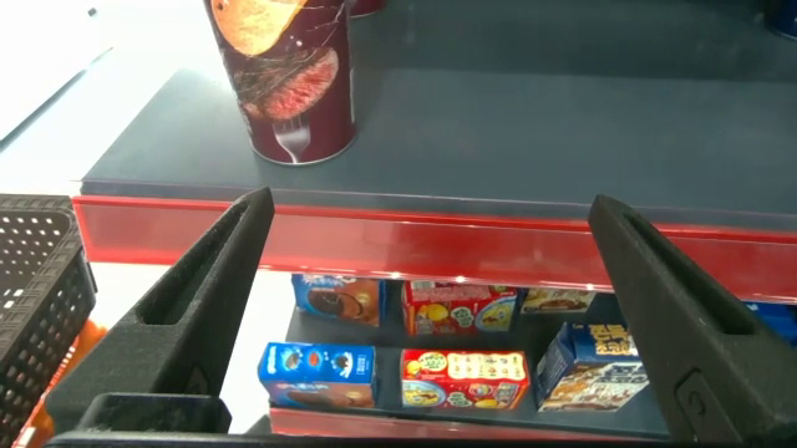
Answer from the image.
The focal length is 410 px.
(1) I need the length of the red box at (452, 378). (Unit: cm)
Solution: 13.1 centimetres
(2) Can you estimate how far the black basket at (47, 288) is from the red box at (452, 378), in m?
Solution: 0.342 metres
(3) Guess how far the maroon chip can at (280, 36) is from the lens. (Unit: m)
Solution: 0.175 metres
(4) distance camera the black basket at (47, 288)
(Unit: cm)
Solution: 23.7 centimetres
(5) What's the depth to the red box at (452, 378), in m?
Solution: 0.420 metres
